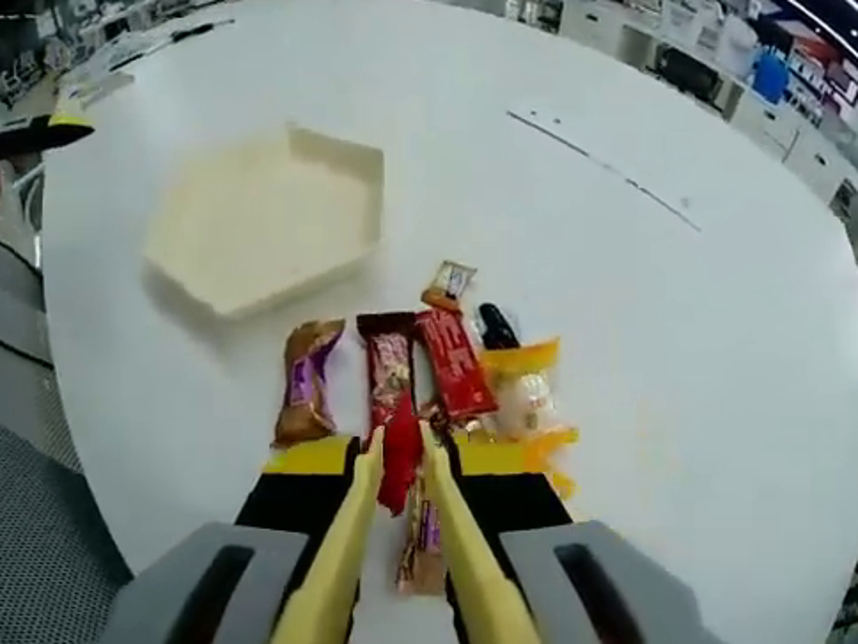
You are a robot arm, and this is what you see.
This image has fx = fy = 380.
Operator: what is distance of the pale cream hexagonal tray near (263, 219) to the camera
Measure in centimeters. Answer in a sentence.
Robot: In camera coordinates, the pale cream hexagonal tray near (263, 219) has a depth of 30.5 cm.
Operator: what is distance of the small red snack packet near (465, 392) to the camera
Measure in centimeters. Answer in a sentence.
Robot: In camera coordinates, the small red snack packet near (465, 392) has a depth of 19.7 cm.
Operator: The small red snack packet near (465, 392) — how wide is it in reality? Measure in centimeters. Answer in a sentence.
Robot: The small red snack packet near (465, 392) is roughly 2.7 cm across.
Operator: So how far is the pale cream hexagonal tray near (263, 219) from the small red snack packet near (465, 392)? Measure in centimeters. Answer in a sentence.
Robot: The Euclidean distance from the pale cream hexagonal tray near (263, 219) to the small red snack packet near (465, 392) measures 22.0 cm.
